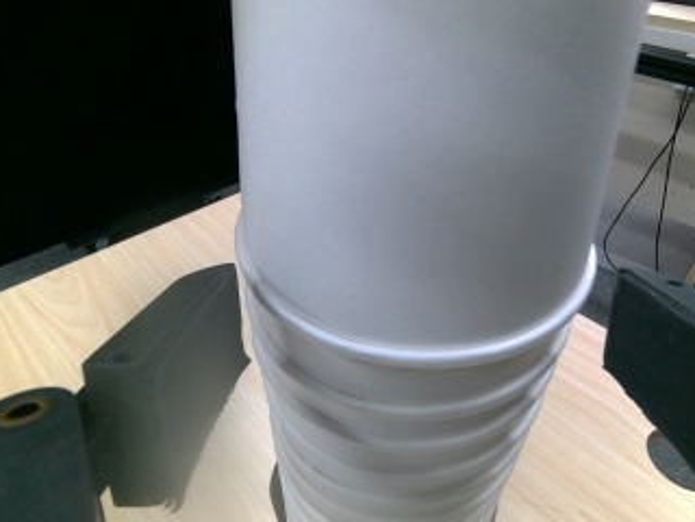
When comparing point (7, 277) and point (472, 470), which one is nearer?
point (472, 470)

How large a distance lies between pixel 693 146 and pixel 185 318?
1471mm

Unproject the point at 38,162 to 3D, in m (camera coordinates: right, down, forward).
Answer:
(-0.564, -0.181, 0.901)

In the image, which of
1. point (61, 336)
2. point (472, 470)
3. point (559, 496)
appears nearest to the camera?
point (472, 470)

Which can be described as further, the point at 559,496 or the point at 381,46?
the point at 559,496

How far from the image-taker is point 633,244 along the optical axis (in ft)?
4.81

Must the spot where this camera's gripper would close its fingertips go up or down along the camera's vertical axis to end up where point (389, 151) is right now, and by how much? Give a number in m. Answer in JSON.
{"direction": "up", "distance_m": 0.023}

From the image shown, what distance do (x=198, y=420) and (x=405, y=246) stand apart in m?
0.04

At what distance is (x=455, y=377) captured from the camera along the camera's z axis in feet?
0.25

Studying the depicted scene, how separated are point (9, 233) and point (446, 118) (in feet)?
3.58

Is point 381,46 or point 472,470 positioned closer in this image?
point 381,46

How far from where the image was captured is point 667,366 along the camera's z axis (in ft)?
0.25

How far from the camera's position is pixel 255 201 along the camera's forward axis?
7.7 centimetres

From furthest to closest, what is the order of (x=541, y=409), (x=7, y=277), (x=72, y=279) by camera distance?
(x=7, y=277)
(x=72, y=279)
(x=541, y=409)

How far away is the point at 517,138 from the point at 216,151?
1099 millimetres

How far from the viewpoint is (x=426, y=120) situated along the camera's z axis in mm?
69

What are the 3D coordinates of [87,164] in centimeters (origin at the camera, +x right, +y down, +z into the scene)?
(-50.3, -18.8, 95.3)

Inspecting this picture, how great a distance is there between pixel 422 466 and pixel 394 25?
0.10 metres

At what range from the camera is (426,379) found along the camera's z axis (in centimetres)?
7.5

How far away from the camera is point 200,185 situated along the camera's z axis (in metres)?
1.12

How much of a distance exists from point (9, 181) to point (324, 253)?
3.375 feet

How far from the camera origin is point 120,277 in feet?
1.67

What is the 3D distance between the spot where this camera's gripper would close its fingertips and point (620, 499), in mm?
314

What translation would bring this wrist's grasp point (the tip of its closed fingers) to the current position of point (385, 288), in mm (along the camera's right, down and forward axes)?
(-11, -2, -43)

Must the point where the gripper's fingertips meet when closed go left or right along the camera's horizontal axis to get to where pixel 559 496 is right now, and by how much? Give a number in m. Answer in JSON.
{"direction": "right", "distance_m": 0.132}

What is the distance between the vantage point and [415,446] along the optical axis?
0.11m

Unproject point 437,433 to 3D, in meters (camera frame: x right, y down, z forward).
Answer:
(0.021, 0.039, 0.106)
